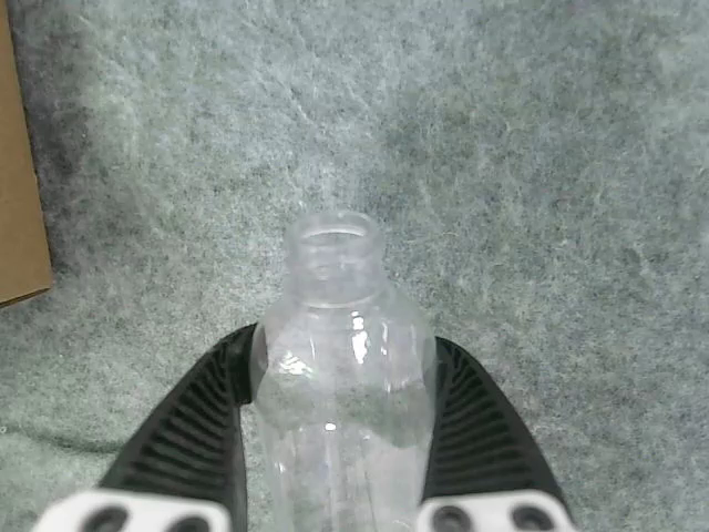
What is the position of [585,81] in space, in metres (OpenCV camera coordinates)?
(0.079, -0.066, 0.180)

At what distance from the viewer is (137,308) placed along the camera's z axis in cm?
19.2

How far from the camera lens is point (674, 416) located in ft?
0.633

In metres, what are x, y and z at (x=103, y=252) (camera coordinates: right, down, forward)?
(-0.099, -0.006, 0.190)

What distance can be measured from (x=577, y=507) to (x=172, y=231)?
191 millimetres

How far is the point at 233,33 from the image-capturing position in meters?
0.181

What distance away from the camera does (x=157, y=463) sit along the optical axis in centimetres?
8.6

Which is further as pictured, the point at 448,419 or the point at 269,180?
the point at 269,180

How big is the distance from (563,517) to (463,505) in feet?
0.048

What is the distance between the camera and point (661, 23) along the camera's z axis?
6.98 inches

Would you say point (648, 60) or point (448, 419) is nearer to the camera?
point (448, 419)

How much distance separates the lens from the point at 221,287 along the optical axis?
191mm

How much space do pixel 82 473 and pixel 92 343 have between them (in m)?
0.053

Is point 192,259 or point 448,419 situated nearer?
point 448,419

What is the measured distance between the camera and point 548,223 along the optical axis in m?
0.185

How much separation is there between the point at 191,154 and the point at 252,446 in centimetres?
11.0

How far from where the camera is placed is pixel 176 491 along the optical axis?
8.2 cm
